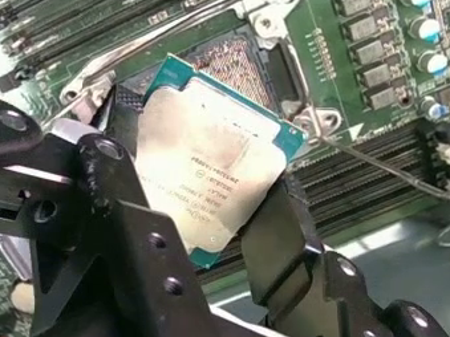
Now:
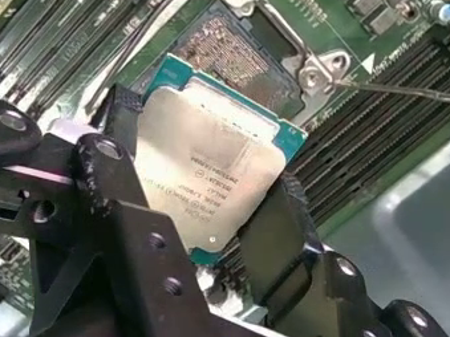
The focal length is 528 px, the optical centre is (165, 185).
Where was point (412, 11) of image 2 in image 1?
[407, 98]
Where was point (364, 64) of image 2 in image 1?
[351, 130]
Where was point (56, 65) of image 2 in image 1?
[71, 28]
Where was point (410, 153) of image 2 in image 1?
[360, 223]
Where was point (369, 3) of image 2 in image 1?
[377, 78]
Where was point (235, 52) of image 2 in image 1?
[244, 77]
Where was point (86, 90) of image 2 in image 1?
[91, 63]
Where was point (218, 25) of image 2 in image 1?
[238, 48]
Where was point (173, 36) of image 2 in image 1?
[192, 42]
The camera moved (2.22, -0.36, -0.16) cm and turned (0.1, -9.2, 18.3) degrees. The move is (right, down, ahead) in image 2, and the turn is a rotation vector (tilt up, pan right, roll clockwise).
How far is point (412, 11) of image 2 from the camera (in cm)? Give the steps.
In image 1: (407, 98)
Lens distortion: small
Without the rotation = (407, 98) rotated by (-0.1, 9.2, -18.3) degrees = (472, -1)
Shift in x = 472 - 412 = 60 px
Pixels from centre = 472 - 165 = 307 px
Depth = (focal length * move right - pixels from centre * move ahead) / shift = (528 * 2.22 - 307 * (-0.16)) / 60 = (1172.16 - (-49.12)) / 60 = 1221.28 / 60 = 20.4 cm
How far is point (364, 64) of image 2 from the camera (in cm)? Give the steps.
In image 1: (351, 130)
Lens distortion: small
Without the rotation = (351, 130) rotated by (-0.1, 9.2, -18.3) degrees = (422, 54)
Shift in x = 422 - 364 = 58 px
Pixels from centre = 422 - 165 = 257 px
Depth = (focal length * move right - pixels from centre * move ahead) / shift = (528 * 2.22 - 257 * (-0.16)) / 58 = (1172.16 - (-41.12)) / 58 = 1213.28 / 58 = 20.9 cm
